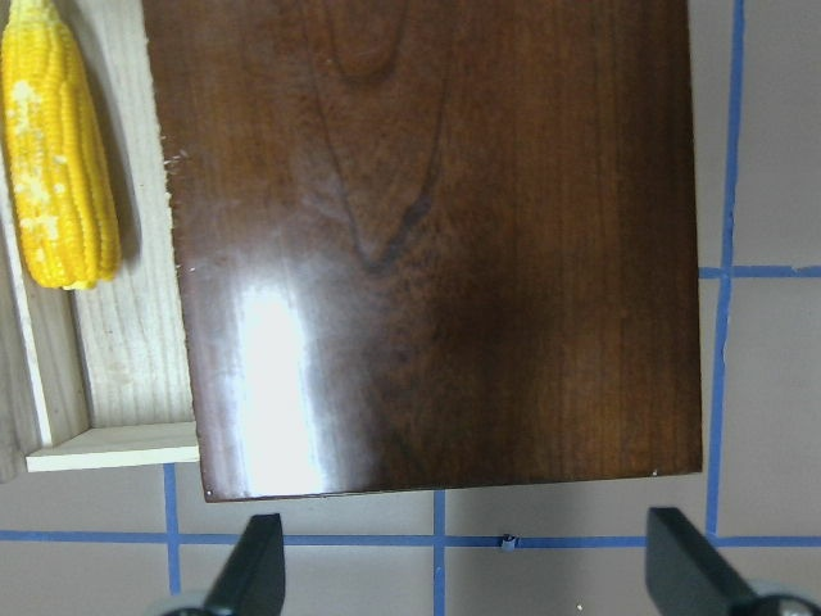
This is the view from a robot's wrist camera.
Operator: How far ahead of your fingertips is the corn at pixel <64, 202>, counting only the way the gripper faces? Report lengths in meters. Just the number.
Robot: 0.189
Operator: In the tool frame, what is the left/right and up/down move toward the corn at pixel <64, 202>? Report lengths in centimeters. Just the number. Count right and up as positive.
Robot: (-21.3, 9.8)
